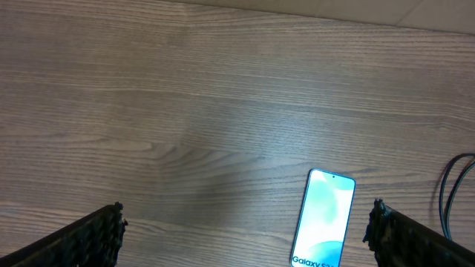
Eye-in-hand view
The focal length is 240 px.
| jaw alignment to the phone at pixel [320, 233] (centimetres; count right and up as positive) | (13, -23) |
